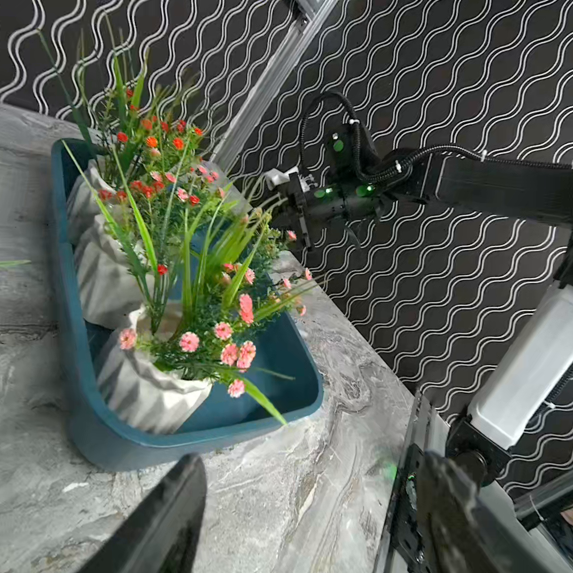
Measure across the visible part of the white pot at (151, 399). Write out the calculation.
Real size ≈ 8.2 cm
Edge pixels: (109, 339), (184, 421)
Apparent size = √((184 - 109)² + (421 - 339)²) = 111 px
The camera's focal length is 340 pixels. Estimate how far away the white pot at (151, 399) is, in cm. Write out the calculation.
Depth = focal length · real size / apparent size = 340 · 8.2 / 111 = 25.1 cm
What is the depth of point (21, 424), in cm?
23.4
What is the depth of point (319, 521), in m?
0.356
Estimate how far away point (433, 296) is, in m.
0.721
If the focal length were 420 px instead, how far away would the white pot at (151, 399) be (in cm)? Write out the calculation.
Depth = focal length · real size / apparent size = 420 · 8.2 / 111 = 31.0 cm
